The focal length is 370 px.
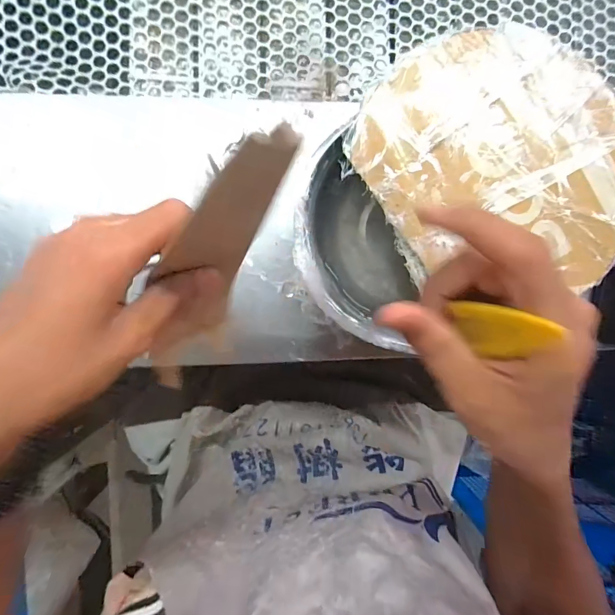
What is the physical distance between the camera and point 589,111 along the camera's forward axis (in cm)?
27.2

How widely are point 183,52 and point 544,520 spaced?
0.491 metres

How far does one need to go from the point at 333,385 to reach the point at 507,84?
0.369 m

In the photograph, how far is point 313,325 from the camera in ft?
1.146

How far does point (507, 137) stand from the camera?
0.276 metres

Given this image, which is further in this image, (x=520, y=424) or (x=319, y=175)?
(x=319, y=175)

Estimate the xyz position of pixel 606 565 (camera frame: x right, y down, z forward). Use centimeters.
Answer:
(40.5, 34.7, 49.6)

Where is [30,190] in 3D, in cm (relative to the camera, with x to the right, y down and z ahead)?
(-24.7, -10.6, 34.1)

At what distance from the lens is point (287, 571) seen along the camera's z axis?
10.06 inches

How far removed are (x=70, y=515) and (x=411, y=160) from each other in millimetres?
1295

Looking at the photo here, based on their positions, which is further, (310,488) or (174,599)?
(310,488)

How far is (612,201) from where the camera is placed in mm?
277

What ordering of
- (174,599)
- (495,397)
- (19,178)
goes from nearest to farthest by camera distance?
(495,397) < (174,599) < (19,178)

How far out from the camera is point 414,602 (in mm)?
220

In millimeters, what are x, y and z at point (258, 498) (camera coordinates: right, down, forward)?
(-47, 186, 377)

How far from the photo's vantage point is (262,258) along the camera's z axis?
34.4 cm

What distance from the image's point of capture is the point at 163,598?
27.5 cm

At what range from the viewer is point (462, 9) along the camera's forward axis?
364 millimetres

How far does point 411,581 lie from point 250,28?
48.2cm

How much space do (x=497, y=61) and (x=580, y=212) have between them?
13.4cm

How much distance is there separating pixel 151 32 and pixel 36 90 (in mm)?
119

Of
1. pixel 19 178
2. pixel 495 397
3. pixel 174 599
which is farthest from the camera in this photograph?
pixel 19 178

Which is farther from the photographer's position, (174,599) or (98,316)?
(174,599)
